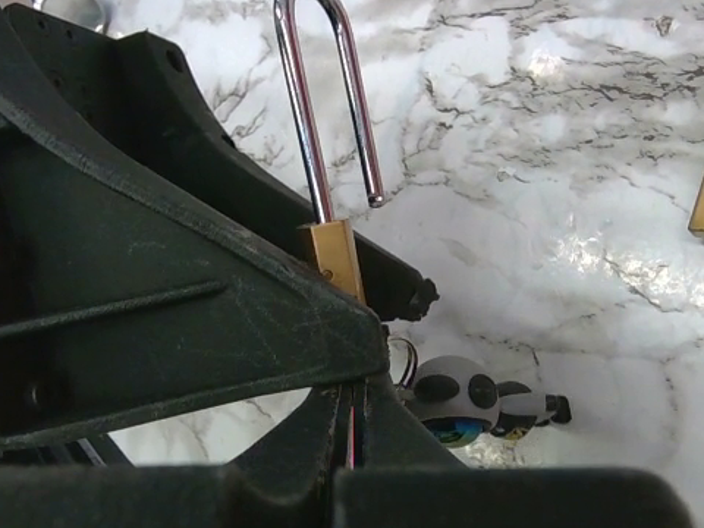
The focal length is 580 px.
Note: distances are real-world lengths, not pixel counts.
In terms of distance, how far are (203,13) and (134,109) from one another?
0.238 meters

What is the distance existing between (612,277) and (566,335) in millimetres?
23

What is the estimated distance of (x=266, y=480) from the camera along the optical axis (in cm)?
7.3

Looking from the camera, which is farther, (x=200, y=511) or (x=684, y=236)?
(x=684, y=236)

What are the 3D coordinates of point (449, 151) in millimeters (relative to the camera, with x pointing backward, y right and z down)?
(-231, 39, -45)

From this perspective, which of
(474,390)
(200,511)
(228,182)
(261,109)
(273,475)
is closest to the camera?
(200,511)

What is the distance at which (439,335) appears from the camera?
0.707 feet

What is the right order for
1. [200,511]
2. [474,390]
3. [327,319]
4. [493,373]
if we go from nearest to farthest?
[200,511] < [327,319] < [474,390] < [493,373]

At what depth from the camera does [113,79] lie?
0.174 metres

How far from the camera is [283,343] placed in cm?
11.4

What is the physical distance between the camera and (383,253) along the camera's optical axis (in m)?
0.166

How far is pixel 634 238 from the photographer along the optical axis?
17.6 centimetres

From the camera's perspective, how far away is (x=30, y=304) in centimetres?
12.2

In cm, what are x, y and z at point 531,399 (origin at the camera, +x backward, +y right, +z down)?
(-16.6, 5.3, 4.0)

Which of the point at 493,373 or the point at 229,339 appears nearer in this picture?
the point at 229,339

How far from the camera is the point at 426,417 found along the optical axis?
0.145 metres

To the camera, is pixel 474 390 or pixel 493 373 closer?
pixel 474 390

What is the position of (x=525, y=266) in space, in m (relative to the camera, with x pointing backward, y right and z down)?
(-0.198, 0.061, 0.001)

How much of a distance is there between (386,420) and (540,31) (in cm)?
17.5

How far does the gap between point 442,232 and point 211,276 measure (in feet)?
0.420

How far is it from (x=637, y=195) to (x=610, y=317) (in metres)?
0.040

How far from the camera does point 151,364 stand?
119 millimetres

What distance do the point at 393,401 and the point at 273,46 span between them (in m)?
0.266
